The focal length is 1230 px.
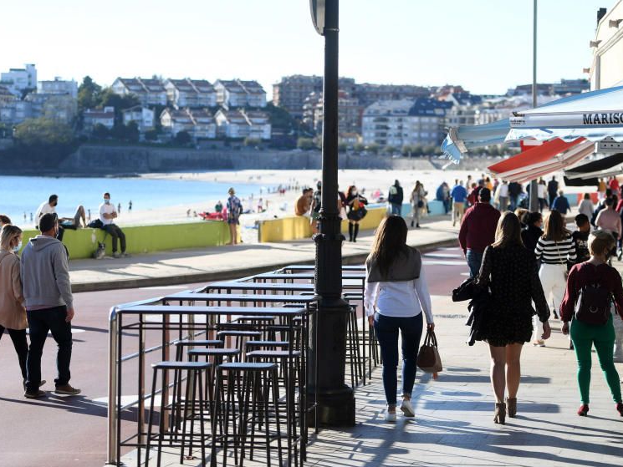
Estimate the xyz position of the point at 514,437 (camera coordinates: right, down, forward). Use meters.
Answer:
(1.55, 1.56, 9.37)

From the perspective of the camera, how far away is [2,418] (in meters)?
10.6

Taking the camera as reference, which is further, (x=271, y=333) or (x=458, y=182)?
(x=458, y=182)

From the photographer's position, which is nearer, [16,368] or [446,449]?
[446,449]

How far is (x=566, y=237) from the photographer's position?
591 inches

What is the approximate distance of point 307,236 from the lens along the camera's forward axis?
126ft

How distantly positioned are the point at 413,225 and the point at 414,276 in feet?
112

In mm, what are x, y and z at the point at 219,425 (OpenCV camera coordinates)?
(-685, 1433, 9110)

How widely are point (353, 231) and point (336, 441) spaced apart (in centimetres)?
2669

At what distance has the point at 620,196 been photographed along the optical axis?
121ft

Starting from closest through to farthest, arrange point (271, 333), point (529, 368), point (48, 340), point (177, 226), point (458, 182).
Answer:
point (271, 333) → point (529, 368) → point (48, 340) → point (177, 226) → point (458, 182)

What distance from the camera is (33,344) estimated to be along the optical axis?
38.3ft

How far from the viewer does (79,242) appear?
1137 inches

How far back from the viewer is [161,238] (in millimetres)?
32529

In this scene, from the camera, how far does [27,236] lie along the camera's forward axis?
27.4 metres

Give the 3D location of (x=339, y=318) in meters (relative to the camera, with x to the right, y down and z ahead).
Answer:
(0.22, 0.67, 9.65)

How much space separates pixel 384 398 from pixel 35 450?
3.47 metres

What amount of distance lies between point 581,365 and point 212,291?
10.3ft

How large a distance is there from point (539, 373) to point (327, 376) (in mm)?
3989

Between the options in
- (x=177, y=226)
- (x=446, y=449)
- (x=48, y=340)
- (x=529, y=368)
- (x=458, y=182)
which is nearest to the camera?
(x=446, y=449)

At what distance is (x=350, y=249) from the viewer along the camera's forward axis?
32428mm

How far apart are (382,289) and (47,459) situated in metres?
2.95
